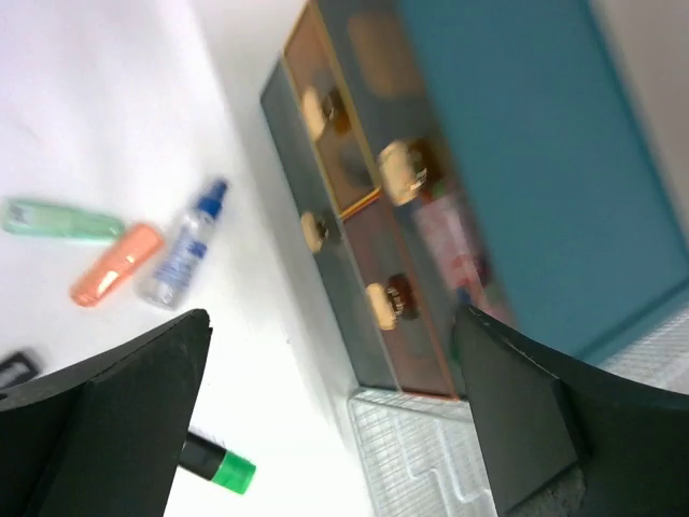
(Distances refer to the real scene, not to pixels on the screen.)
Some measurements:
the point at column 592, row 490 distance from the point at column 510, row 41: 31 cm.
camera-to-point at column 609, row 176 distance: 32 cm.
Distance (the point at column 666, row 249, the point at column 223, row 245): 38 cm.
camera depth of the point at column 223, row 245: 41 cm.
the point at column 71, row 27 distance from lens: 39 cm.
